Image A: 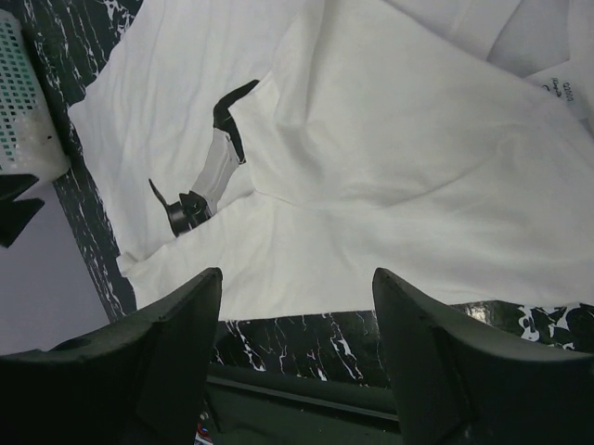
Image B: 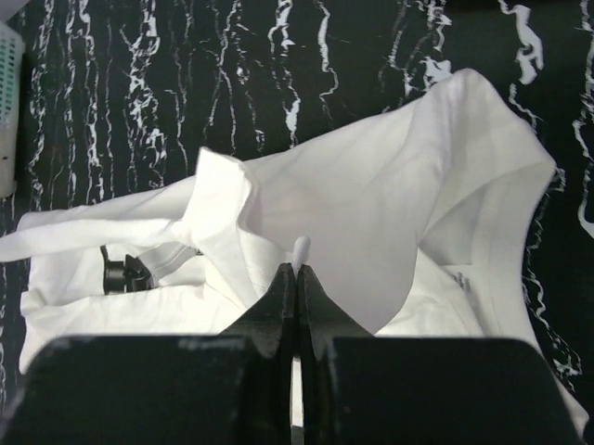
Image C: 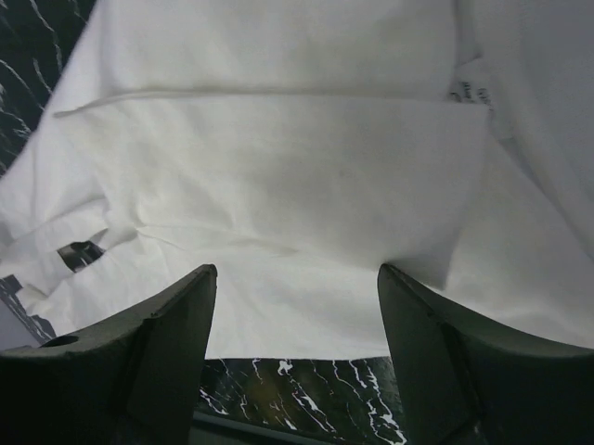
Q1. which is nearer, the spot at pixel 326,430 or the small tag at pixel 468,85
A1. the small tag at pixel 468,85

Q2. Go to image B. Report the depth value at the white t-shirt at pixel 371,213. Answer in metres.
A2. 0.254 m

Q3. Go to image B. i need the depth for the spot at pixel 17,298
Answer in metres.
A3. 0.588 m

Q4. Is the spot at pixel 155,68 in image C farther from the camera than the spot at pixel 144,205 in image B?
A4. no

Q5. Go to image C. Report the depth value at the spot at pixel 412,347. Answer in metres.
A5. 0.106 m

